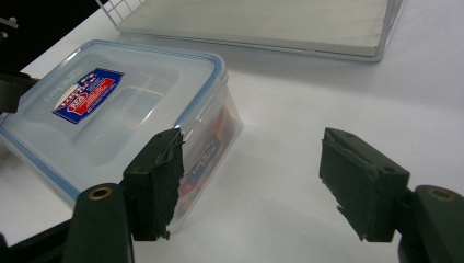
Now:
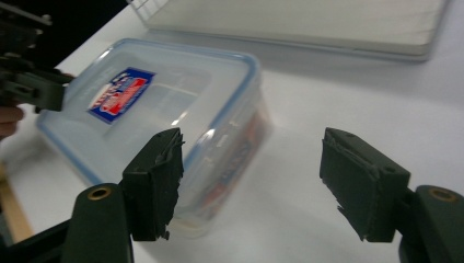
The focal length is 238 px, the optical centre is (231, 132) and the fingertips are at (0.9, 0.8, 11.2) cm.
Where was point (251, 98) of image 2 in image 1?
[216, 94]
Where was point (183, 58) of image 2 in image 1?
[151, 59]
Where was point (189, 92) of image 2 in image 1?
[156, 92]
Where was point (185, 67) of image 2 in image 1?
[153, 67]
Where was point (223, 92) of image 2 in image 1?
[189, 90]
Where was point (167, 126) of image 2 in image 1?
[135, 125]
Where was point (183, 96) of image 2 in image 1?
[149, 96]
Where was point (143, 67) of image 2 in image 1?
[112, 67]
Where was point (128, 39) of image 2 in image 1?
[97, 41]
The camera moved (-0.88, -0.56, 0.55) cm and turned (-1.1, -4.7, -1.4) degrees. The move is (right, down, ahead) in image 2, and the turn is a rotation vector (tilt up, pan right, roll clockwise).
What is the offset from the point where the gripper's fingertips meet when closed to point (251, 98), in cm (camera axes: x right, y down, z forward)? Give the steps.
Match in image 1: (216, 94)
Lens distortion: small
With the camera's turn undone = (216, 94) rotated by (1.1, 4.7, 1.4) degrees = (237, 89)
Disparity in x = 237 − 251 = -14 px
Pixels from centre = 237 − 231 = 6 px
Depth = (focal length × move right − pixels from centre × move ahead) ÷ disparity = (238 × (-0.88) − 6 × 0.55) ÷ (-14) = (-209.44 − 3.3) ÷ (-14) = -212.74 ÷ (-14) = 15.2 cm
Right of the camera = (x − centre x) × depth ÷ focal length = (251 − 231) × 15.2 ÷ 238 = 1.3 cm
Down from the camera = (y − centre y) × depth ÷ focal length = (98 − 132) × 15.2 ÷ 238 = -2.2 cm
Offset = (right, down, depth) − fingertips = (1.3, -2.2, 15.2) − (0.9, 0.8, 11.2) = (0.4, -3.0, 4.0) cm
Between the fingers? no
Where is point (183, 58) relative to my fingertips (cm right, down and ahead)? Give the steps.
Match in image 1: (151, 59)
Lens distortion: small
With the camera's turn undone = (151, 59) rotated by (1.1, 4.7, 1.4) degrees = (174, 54)
Disparity in x = 174 − 183 = -9 px, too small to triangulate
Depth by eye ≈ 18.7 cm
Right of the camera = (x − centre x) × depth ÷ focal length = (183 − 231) × 18.7 ÷ 238 = -3.8 cm
Down from the camera = (y − centre y) × depth ÷ focal length = (58 − 132) × 18.7 ÷ 238 = -5.8 cm
Offset = (right, down, depth) − fingertips = (-3.8, -5.8, 18.7) − (0.9, 0.8, 11.2) = (-4.7, -6.6, 7.5) cm
Between the fingers? no
